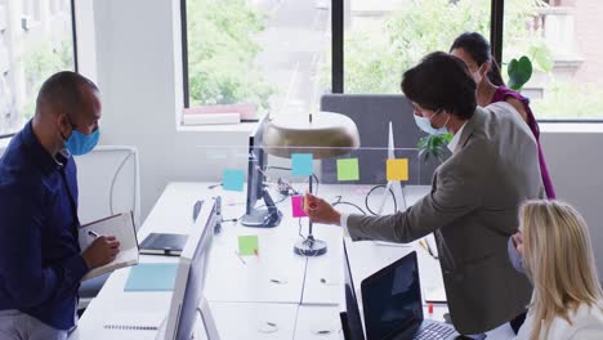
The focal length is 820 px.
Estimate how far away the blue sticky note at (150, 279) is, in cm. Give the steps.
Edges: (127, 277), (175, 277)
Real size ≈ 19.0 cm
Size in pixels = 175 - 127 = 48 px
Depth = focal length × real size / size in pixels = 820 × 19.0 / 48 = 324.6 cm
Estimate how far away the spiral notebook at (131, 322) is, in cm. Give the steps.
Edges: (105, 320), (164, 321)
Real size ≈ 20.4 cm
Size in pixels = √((164 - 105)² + (321 - 320)²) = 59 px
Depth = focal length × real size / size in pixels = 820 × 20.4 / 59 = 283.5 cm
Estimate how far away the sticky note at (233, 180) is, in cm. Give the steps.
Edges: (222, 180), (245, 180)
Real size ≈ 10.2 cm
Size in pixels = 245 - 222 = 23 px
Depth = focal length × real size / size in pixels = 820 × 10.2 / 23 = 363.7 cm
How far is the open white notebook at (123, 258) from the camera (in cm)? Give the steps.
Edges: (81, 249), (136, 232)
Real size ≈ 19.9 cm
Size in pixels = √((136 - 81)² + (249 - 232)²) = 58 px
Depth = focal length × real size / size in pixels = 820 × 19.9 / 58 = 281.3 cm
